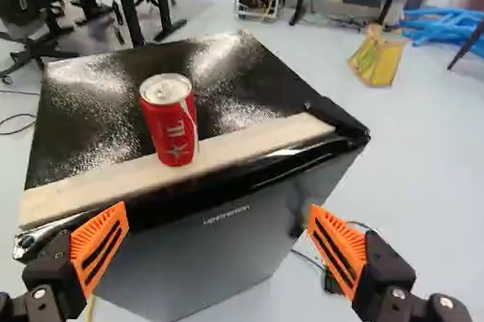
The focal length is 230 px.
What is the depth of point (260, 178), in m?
0.319
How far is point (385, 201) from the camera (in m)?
1.182
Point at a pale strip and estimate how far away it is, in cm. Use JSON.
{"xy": [72, 193], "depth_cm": 28.0}
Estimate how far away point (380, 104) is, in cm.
170.5
